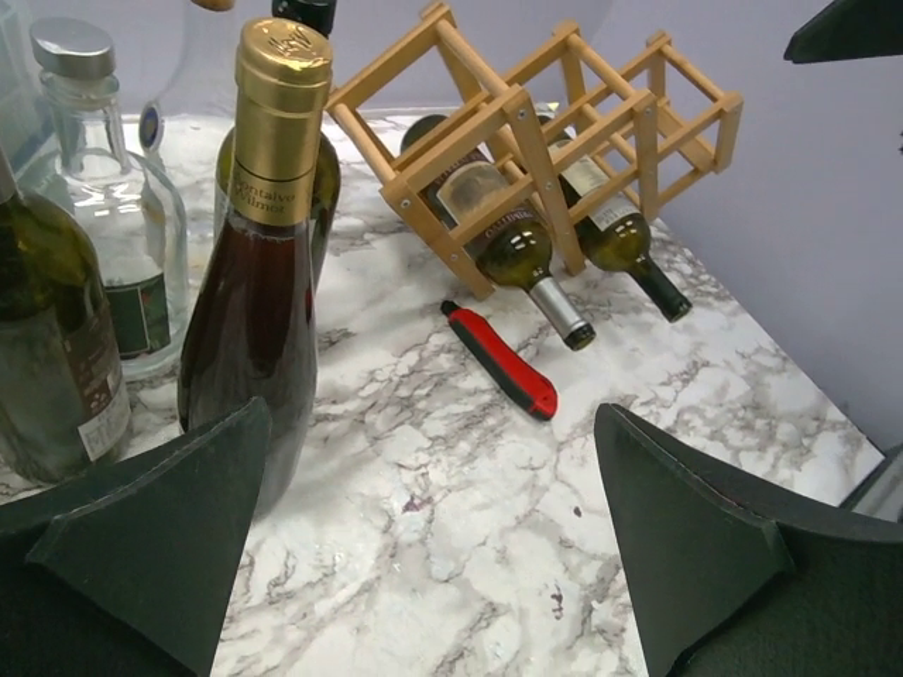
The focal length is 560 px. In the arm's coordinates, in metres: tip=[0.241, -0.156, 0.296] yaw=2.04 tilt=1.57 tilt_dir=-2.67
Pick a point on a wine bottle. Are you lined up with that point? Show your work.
Wine bottle: at (512, 253)
Spot straight below the gripper: (297, 643)
Error right in the image ≈ 0.128 m
Error up in the image ≈ 0.317 m
Image right, in the arm's axes = (cos(yaw), sin(yaw)) = (cos(2.04), sin(2.04)) = (-0.452, 0.892)
Image up, in the arm's axes = (-sin(yaw), cos(yaw)) = (-0.892, -0.452)
Move = error right × image right + error up × image up = 0.128 × (-0.452, 0.892) + 0.317 × (-0.892, -0.452) = (-0.341, -0.029) m
Target = tip + move = (0.241, -0.156) + (-0.341, -0.029) = (-0.100, -0.185) m
Length of the move = √((-0.341)² + (-0.029)²) = 0.342 m
Lined up (within 0.02 m)? 0.342 ≥ 0.02, so no
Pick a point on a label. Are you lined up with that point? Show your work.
Label: at (138, 309)
Spot straight below the gripper: (297, 643)
Error right in the image ≈ -0.144 m
Error up in the image ≈ 0.169 m
Image right, in the arm's axes = (cos(yaw), sin(yaw)) = (cos(2.04), sin(2.04)) = (-0.452, 0.892)
Image up, in the arm's axes = (-sin(yaw), cos(yaw)) = (-0.892, -0.452)
Move = error right × image right + error up × image up = -0.144 × (-0.452, 0.892) + 0.169 × (-0.892, -0.452) = (-0.086, -0.205) m
Target = tip + move = (0.241, -0.156) + (-0.086, -0.205) = (0.155, -0.361) m
Length of the move = √((-0.086)² + (-0.205)²) = 0.222 m
Lined up (within 0.02 m)? 0.222 ≥ 0.02, so no
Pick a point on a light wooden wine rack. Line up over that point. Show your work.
Light wooden wine rack: at (641, 130)
Spot straight below the gripper: (297, 643)
Error right in the image ≈ 0.207 m
Error up in the image ≈ 0.383 m
Image right, in the arm's axes = (cos(yaw), sin(yaw)) = (cos(2.04), sin(2.04)) = (-0.452, 0.892)
Image up, in the arm's axes = (-sin(yaw), cos(yaw)) = (-0.892, -0.452)
Move = error right × image right + error up × image up = 0.207 × (-0.452, 0.892) + 0.383 × (-0.892, -0.452) = (-0.435, 0.012) m
Target = tip + move = (0.241, -0.156) + (-0.435, 0.012) = (-0.194, -0.144) m
Length of the move = √((-0.435)² + 0.012²) = 0.435 m
Lined up before the move (within 0.02 m)? 0.435 ≥ 0.02, so no
